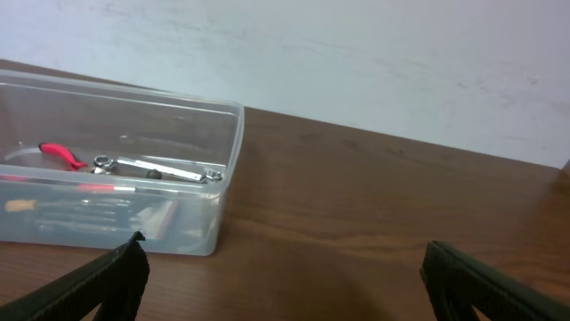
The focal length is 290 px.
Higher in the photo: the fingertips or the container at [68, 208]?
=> The container at [68, 208]
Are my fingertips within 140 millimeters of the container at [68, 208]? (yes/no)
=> No
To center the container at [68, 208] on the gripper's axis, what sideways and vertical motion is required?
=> Left: 181 millimeters, down: 66 millimeters
